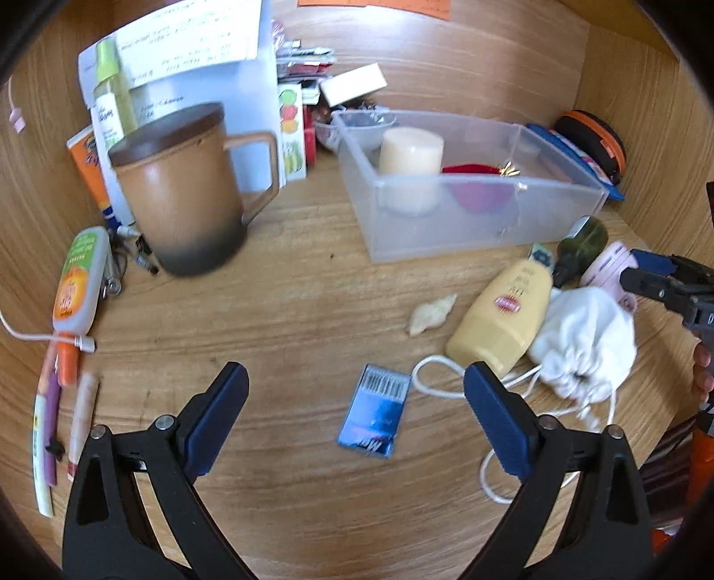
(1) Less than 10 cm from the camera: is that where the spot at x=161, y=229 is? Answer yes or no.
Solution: no
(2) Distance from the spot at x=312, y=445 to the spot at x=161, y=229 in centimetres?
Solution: roughly 16.3 cm
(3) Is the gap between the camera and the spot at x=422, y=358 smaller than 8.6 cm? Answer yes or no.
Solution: no
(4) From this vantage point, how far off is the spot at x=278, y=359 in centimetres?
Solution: roughly 15.3 cm
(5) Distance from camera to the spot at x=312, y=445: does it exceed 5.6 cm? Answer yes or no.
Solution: yes
